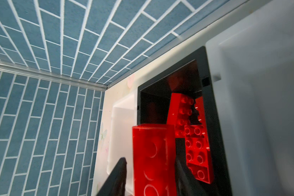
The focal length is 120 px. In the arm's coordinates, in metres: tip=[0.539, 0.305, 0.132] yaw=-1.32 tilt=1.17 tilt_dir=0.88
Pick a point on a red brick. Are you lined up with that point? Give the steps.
Red brick: at (152, 159)
Going straight down, the gripper lands at: (203, 156)
Error right in the picture ≈ 0.014 m (measured parallel to the ground, though from here the point appears left of the landing spot)
Error up in the picture ≈ 0.003 m
Picture right, in the arm's axes = (cos(yaw), sin(yaw)) = (cos(-1.32), sin(-1.32)) = (0.248, -0.969)
Picture up, in the arm's axes = (-sin(yaw), cos(yaw)) = (0.969, 0.248)
Move = error right × picture right + error up × picture up = 0.014 × (0.248, -0.969) + 0.003 × (0.969, 0.248) = (0.006, -0.013) m
Target = tip + move = (0.539, 0.305) + (0.006, -0.013) = (0.545, 0.292) m
Distance to move = √(0.006² + (-0.013)²) = 0.014 m
Lined up (within 0.02 m)? 0.014 < 0.02, so yes
